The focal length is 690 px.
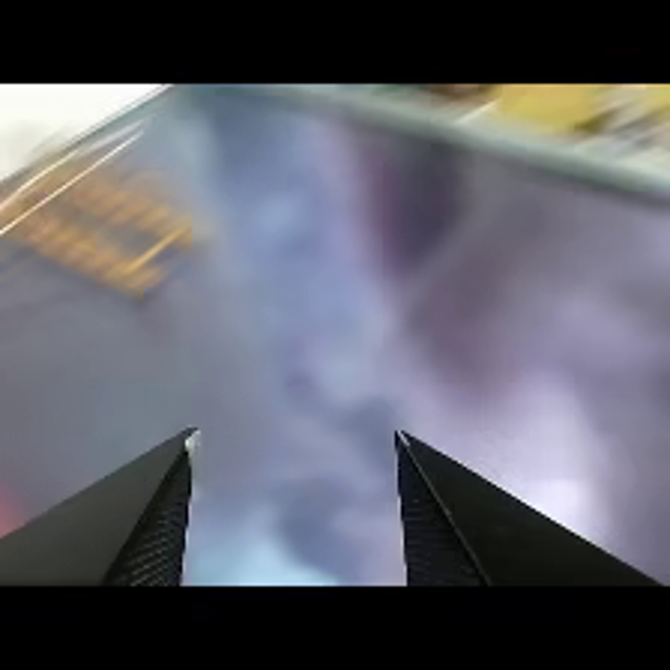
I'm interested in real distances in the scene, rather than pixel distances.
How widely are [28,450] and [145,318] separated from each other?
0.195 m

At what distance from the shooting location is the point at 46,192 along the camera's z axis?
0.971m

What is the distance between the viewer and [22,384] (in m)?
0.755

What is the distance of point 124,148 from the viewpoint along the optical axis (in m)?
1.015

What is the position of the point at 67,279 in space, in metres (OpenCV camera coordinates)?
(-0.280, -0.114, 0.862)

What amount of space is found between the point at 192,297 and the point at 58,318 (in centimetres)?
16.8

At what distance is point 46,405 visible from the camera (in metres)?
0.731

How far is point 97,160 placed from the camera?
100.9cm

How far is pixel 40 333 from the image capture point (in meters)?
0.808

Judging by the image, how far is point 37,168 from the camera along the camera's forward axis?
0.996 meters

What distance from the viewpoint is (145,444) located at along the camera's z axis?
671 millimetres

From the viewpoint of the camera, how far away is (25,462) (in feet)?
2.244

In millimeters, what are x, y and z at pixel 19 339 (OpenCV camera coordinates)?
(-318, -36, 804)

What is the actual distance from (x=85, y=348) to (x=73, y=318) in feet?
0.190

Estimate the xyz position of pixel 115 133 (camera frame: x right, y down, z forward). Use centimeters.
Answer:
(-26.2, -35.4, 102.4)
